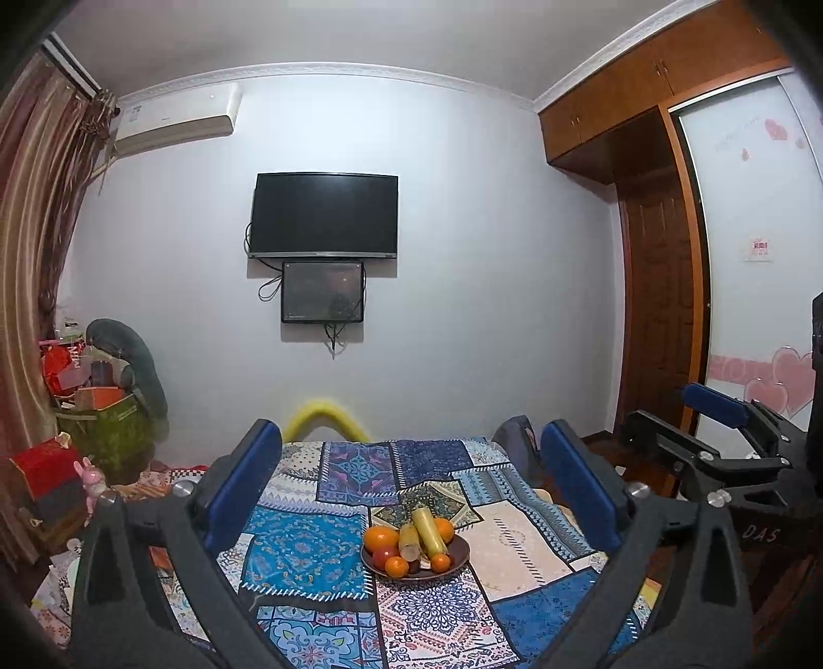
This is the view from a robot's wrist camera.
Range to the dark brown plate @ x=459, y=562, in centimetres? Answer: Close to 42.3 centimetres.
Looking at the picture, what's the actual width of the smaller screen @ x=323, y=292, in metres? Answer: It's about 0.402 metres across.
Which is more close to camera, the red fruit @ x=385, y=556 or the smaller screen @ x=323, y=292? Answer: Looks like the red fruit.
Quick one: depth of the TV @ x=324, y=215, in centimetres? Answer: 139.9 centimetres, roughly.
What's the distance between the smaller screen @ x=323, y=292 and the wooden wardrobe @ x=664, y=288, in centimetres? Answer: approx 208.7 centimetres
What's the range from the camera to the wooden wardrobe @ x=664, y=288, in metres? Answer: Roughly 1.593 metres from the viewpoint.
